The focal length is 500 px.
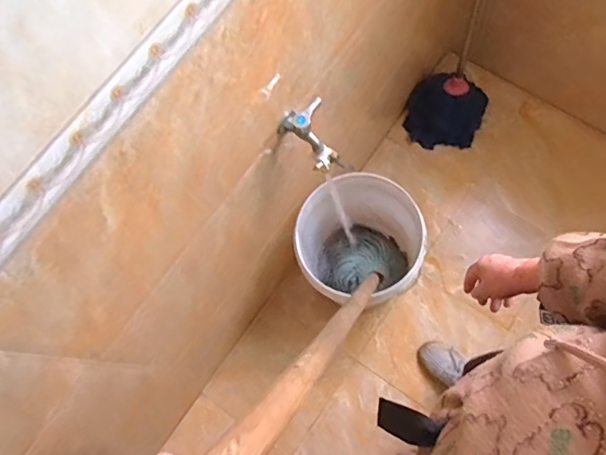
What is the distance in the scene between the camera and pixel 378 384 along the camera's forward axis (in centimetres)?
130.8

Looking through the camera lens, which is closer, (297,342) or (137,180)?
(137,180)

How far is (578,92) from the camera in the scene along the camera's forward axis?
53.33 inches

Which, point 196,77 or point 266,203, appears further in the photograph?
point 266,203

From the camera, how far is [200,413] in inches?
52.95

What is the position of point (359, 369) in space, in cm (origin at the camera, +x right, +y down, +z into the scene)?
(15.5, 38.2, 132.1)

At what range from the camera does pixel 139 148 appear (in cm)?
62.0

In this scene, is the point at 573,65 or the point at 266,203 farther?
the point at 573,65

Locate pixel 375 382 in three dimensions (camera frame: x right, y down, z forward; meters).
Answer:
(0.198, 0.414, 1.308)

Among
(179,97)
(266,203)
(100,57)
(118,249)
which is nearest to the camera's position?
(100,57)

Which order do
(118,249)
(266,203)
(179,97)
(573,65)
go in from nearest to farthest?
(179,97) → (118,249) → (266,203) → (573,65)

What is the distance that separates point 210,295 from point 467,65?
103.4 centimetres

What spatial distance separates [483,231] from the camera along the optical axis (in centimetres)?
141.3

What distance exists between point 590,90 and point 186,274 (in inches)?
46.47

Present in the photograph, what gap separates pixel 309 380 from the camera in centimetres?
44.7

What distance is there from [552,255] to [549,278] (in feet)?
0.090

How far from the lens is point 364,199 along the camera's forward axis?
1292 mm

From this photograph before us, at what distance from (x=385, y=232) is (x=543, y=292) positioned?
876mm

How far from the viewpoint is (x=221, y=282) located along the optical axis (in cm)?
109.1

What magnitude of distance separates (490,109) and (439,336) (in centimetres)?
70.5

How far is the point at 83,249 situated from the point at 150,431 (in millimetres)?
701

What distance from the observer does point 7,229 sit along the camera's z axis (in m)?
0.522

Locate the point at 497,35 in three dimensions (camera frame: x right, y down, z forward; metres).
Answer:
(0.544, -0.533, 1.360)
